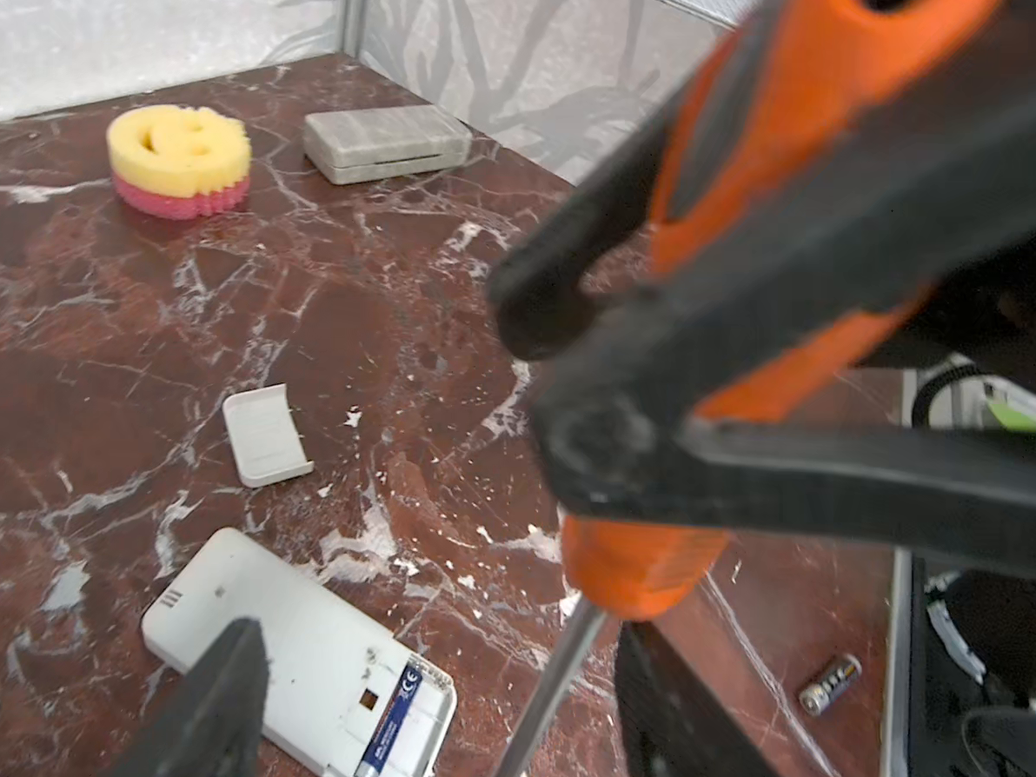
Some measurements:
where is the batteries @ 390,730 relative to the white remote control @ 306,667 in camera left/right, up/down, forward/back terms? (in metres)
right: 0.035 metres, down: 0.021 metres, back: 0.005 metres

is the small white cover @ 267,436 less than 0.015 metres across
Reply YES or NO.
NO

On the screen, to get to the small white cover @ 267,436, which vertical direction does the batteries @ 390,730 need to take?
up

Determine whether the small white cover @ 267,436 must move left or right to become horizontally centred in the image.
right

